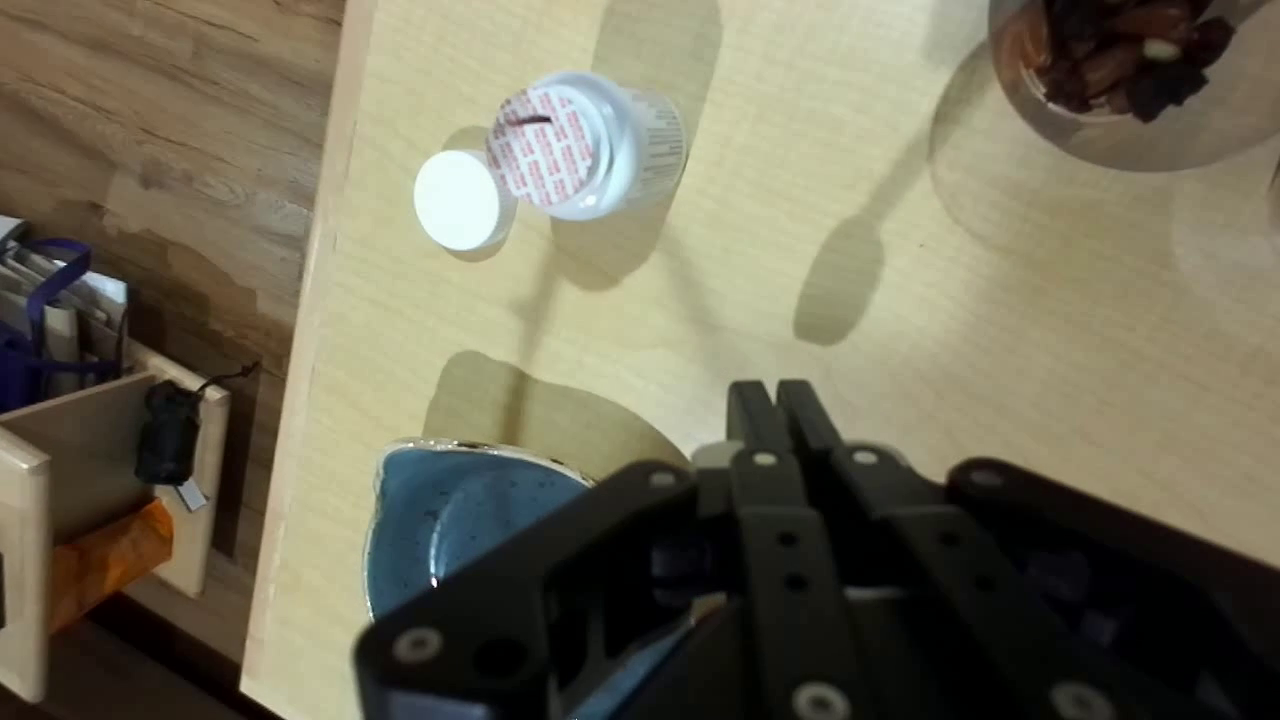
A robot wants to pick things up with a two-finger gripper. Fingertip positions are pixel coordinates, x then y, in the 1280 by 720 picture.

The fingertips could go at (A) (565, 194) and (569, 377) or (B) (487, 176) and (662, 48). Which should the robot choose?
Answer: B

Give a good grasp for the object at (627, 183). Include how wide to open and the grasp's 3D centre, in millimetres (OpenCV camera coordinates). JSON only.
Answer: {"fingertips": [[585, 40], [589, 246]], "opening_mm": 69, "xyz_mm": [-20, -75, 256]}

